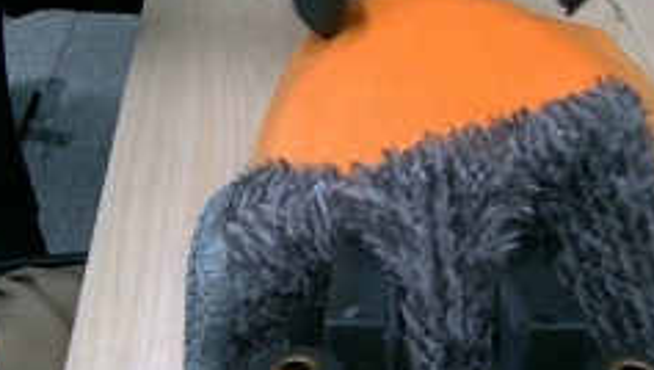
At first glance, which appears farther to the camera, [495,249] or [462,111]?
[462,111]

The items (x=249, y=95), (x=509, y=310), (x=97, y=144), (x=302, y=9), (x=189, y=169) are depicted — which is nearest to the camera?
(x=509, y=310)

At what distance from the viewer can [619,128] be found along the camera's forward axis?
0.081 meters

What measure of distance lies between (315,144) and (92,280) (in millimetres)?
144

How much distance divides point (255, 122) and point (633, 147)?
216mm

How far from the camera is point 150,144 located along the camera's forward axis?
0.277m

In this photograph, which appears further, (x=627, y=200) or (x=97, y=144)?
(x=97, y=144)

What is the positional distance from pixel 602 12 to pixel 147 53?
9.73 inches

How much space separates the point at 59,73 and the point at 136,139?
52.89 inches

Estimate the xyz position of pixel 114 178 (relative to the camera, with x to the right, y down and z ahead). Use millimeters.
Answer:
(-90, -2, 263)

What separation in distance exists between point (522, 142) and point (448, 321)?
0.029 m

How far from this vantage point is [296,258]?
8.2 centimetres

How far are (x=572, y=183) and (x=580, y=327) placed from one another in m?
0.023

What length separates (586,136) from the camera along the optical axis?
82 mm

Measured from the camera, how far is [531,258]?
8.2cm

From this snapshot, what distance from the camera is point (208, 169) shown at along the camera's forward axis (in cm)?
26.3

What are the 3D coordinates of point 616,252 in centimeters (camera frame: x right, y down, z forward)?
(4.1, 0.9, 8.1)

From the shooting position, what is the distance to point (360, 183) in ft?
0.284

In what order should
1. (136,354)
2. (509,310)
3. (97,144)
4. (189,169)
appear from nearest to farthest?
(509,310), (136,354), (189,169), (97,144)

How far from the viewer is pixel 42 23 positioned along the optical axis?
1.644m

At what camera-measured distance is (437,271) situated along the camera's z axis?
0.255ft

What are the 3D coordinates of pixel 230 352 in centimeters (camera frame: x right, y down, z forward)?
(-1.3, 2.3, 8.4)
